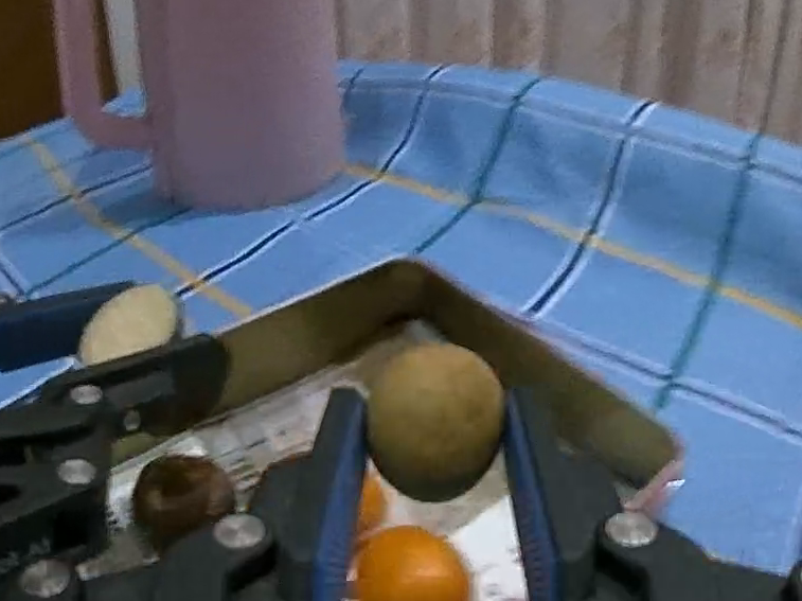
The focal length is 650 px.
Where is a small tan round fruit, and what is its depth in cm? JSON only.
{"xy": [433, 408], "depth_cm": 10.8}
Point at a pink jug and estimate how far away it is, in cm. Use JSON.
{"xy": [238, 126], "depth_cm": 38.3}
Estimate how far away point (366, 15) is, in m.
1.01
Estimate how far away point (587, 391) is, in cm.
21.8
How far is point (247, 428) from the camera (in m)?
0.25
